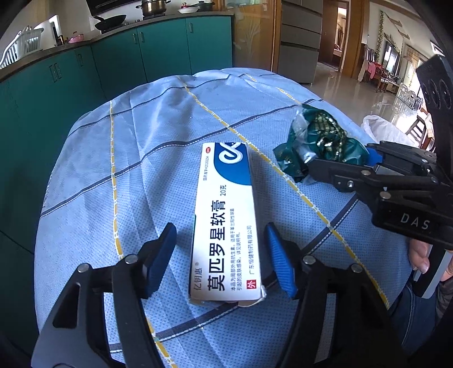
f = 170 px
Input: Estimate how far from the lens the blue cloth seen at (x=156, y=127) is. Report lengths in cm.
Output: 21.1 centimetres
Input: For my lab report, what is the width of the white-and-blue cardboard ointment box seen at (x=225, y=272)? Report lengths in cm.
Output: 3.8 centimetres
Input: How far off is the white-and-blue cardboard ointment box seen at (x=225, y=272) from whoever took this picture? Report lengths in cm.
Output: 8.7 centimetres
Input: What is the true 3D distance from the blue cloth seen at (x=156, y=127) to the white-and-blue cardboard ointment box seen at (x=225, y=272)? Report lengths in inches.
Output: 7.7 inches
